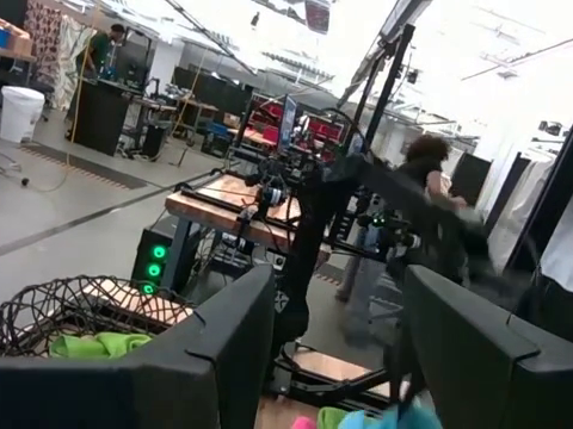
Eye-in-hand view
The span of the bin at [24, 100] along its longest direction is 0.6 m.
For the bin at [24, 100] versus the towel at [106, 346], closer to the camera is the towel.
